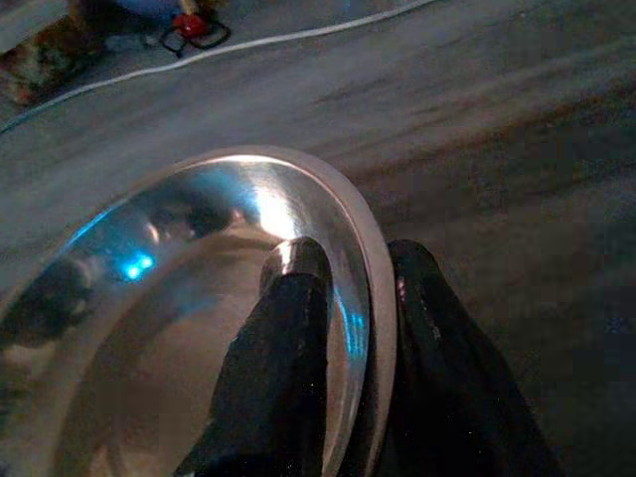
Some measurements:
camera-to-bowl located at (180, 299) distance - 16 centimetres.
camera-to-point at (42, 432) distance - 14 centimetres.
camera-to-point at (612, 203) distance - 11 centimetres.
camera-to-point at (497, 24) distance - 18 centimetres.
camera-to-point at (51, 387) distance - 15 centimetres.
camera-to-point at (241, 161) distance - 15 centimetres.
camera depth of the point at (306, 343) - 6 centimetres.
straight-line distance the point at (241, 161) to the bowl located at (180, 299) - 6 centimetres.
